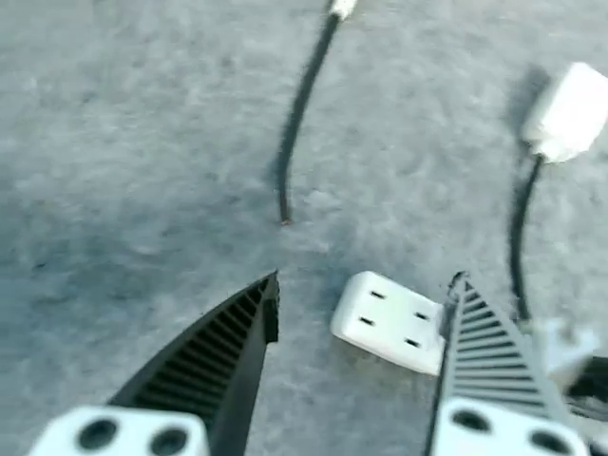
Q: closer one? the spot at (347, 427) / the spot at (170, 332)
A: The spot at (347, 427)
Q: What depth does the camera see the spot at (488, 33) at? Measure in cm.
A: Roughly 29.4 cm
Q: Estimate depth: the spot at (534, 48). Measure in cm.
A: Roughly 27.2 cm
Q: How far does the spot at (533, 244) lie from the point of view of this shot? Measure in cm.
A: Roughly 21.6 cm
Q: How much distance separates the camera from the spot at (418, 85)? Measure in cm.
A: Roughly 29.1 cm
